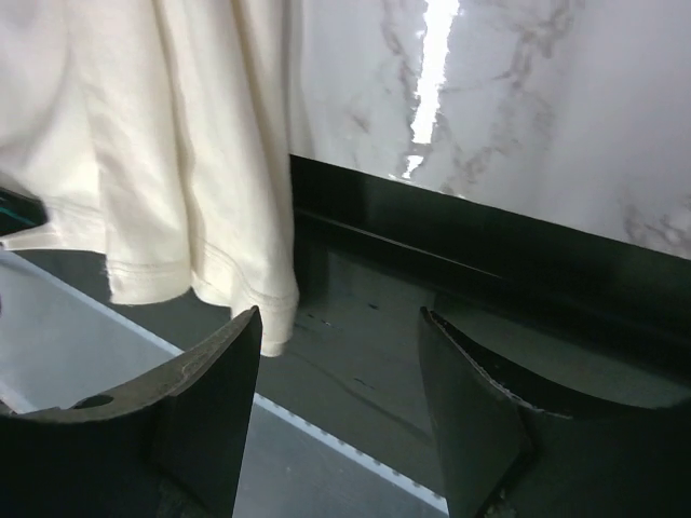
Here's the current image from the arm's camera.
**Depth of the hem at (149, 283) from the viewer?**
0.188 m

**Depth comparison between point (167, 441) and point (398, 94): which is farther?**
point (398, 94)

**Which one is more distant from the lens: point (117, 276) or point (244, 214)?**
point (117, 276)

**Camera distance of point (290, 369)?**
0.217 m

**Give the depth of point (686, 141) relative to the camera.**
0.094 m

